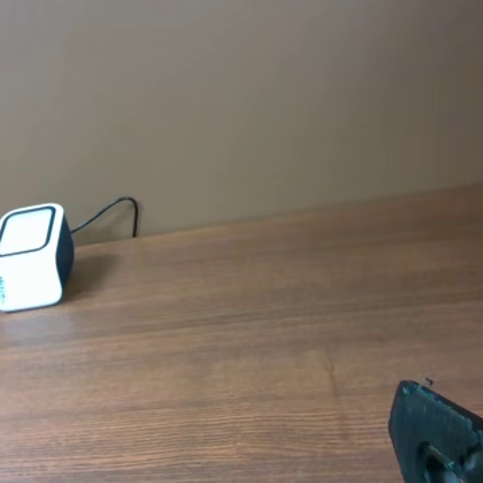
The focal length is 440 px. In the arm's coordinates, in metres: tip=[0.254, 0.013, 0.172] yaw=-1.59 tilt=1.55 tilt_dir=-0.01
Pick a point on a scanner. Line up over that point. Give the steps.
Scanner: at (28, 258)
Going straight down, the gripper lands: below the picture
Error right in the picture ≈ -0.206 m
Error up in the picture ≈ 0.369 m
Picture right, in the arm's axes = (cos(yaw), sin(yaw)) = (cos(-1.59), sin(-1.59)) = (-0.019, -1.000)
Picture up, in the arm's axes = (-sin(yaw), cos(yaw)) = (1.000, -0.019)
Move = error right * picture right + error up * picture up = -0.206 * (-0.019, -1.000) + 0.369 * (1.000, -0.019) = (0.373, 0.199) m
Target = tip + move = (0.254, 0.013) + (0.373, 0.199) = (0.627, 0.212) m
Distance to move = sqrt(0.373^2 + 0.199^2) = 0.423 m
Lined up before the move (within 0.02 m)? 0.423 >= 0.02, so no
